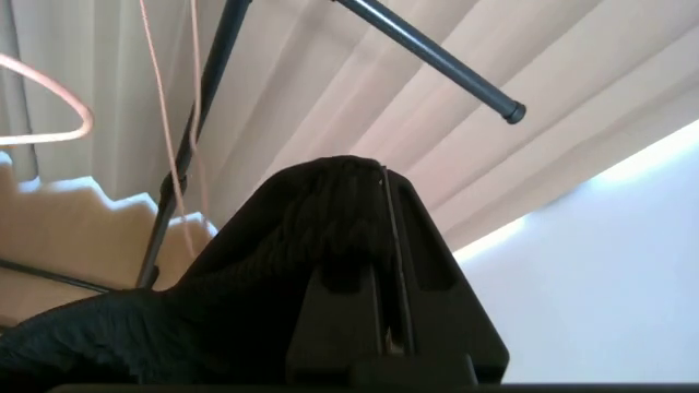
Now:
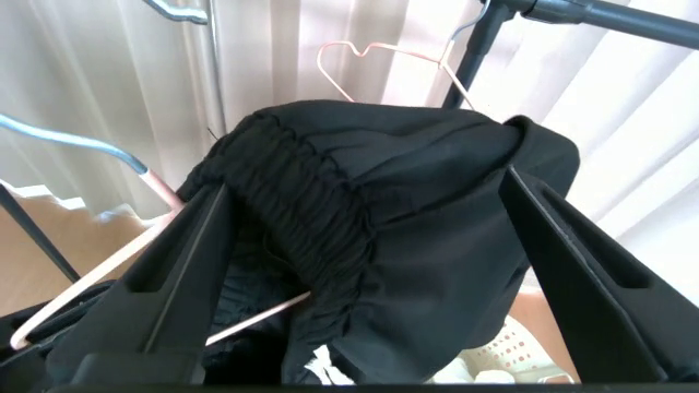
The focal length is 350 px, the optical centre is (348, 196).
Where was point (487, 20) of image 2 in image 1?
out of view
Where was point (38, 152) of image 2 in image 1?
out of view
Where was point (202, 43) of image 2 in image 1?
out of view
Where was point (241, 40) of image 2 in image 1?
out of view
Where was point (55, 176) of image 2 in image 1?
out of view
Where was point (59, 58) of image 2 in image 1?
out of view
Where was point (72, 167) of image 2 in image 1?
out of view
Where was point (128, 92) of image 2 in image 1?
out of view
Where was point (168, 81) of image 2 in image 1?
out of view
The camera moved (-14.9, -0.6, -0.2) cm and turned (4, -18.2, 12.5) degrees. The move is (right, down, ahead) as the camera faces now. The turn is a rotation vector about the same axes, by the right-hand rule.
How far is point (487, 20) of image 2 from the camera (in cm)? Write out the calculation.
In image 1: out of view, so can't triangulate
Depth ≈ 32.1 cm
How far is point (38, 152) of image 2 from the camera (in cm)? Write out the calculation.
In image 1: out of view, so can't triangulate
Depth ≈ 105.4 cm
